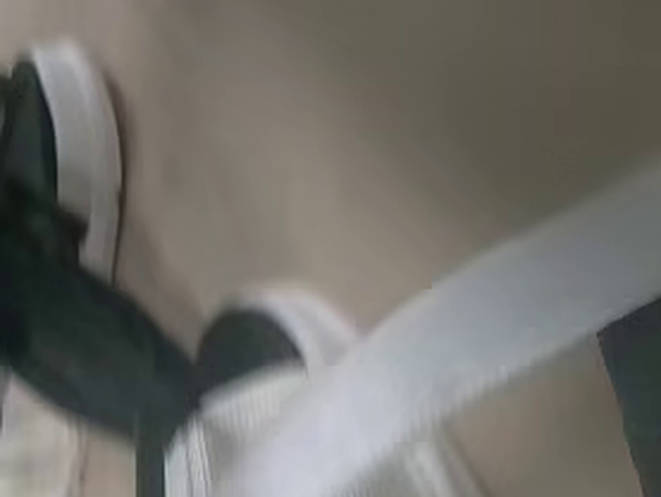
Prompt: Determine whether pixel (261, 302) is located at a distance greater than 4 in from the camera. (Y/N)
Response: Y

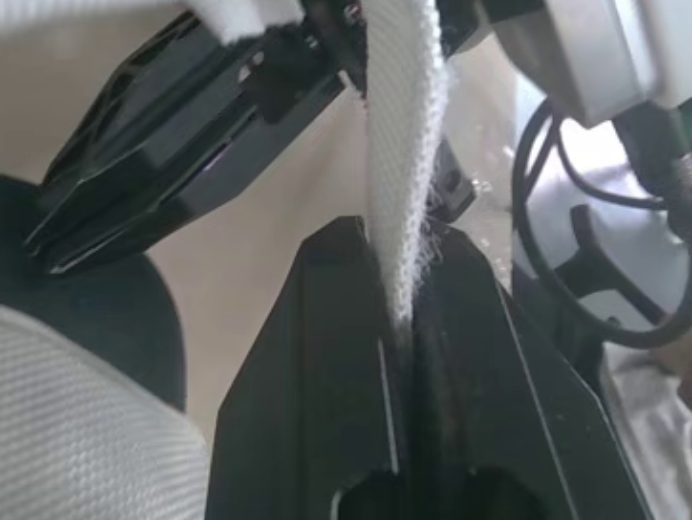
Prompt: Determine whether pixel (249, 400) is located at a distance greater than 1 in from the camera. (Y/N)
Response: Y

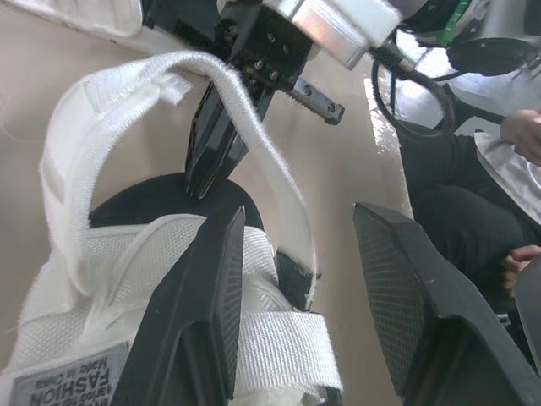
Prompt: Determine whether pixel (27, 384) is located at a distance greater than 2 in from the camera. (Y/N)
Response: Y

